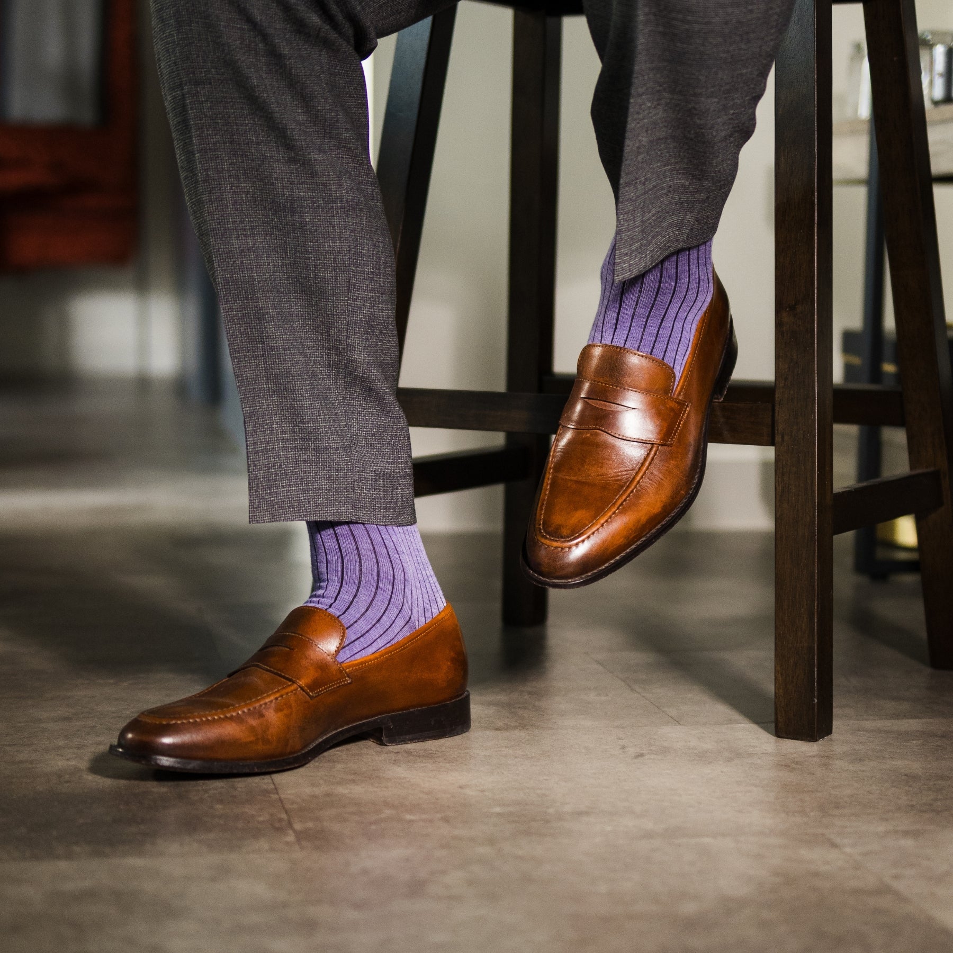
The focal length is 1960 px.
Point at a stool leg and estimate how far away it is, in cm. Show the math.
Location: (532, 276)
Edge pixels: (518, 624), (537, 14)
Apparent size = √((537 - 518)² + (624 - 14)²) = 610 px
Actual size ≈ 63.6 cm
Distance = focal length × actual size / apparent size = 1960 × 63.6 / 610 = 204.4 cm
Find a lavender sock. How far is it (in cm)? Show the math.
Location: (372, 582)
Edge pixels: (309, 521), (413, 630)
Apparent size = √((413 - 309)² + (630 - 521)²) = 151 px
Actual size ≈ 11.5 cm
Distance = focal length × actual size / apparent size = 1960 × 11.5 / 151 = 149.3 cm
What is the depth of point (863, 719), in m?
1.608
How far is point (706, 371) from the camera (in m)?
1.501
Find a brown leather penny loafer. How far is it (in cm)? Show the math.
Location: (309, 700)
Edge pixels: (109, 748), (464, 665)
Apparent size = √((464 - 109)² + (748 - 665)²) = 365 px
Actual size ≈ 26.9 cm
Distance = focal length × actual size / apparent size = 1960 × 26.9 / 365 = 144.4 cm
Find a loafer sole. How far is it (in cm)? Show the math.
Location: (372, 729)
Edge pixels: (109, 752), (467, 718)
Apparent size = √((467 - 109)² + (752 - 718)²) = 360 px
Actual size ≈ 27.6 cm
Distance = focal length × actual size / apparent size = 1960 × 27.6 / 360 = 150.3 cm
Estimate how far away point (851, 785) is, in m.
1.429
